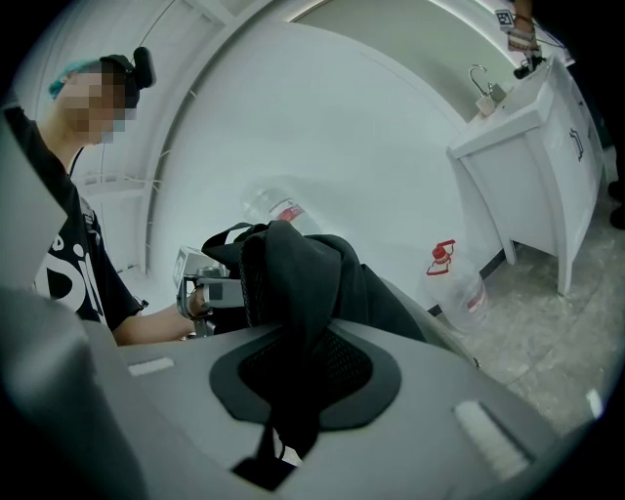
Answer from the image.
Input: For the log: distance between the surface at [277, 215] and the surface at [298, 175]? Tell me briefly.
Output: That's roughly 0.298 meters.
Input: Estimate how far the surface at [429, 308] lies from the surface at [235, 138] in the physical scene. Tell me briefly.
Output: Looks like 1.806 meters.
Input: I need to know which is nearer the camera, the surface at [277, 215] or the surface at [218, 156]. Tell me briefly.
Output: The surface at [277, 215] is closer.
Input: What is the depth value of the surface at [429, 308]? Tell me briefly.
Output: It's roughly 0.804 meters from the lens.
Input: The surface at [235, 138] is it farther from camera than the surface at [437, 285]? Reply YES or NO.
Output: YES
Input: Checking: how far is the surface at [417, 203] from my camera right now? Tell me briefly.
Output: Maybe 0.682 meters.
